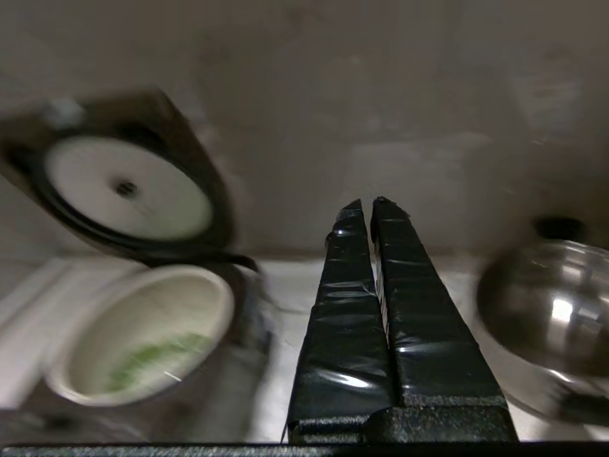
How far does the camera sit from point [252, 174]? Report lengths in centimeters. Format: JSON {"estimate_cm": 78.9}
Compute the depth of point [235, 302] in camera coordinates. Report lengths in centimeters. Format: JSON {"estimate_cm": 57.4}
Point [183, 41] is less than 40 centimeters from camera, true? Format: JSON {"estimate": false}
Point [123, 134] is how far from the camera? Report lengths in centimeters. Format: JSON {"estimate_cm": 49.2}
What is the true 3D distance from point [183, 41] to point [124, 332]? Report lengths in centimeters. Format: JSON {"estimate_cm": 48.2}
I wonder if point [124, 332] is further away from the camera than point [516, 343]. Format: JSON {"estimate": true}
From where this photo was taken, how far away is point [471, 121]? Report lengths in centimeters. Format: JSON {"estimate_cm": 61.2}
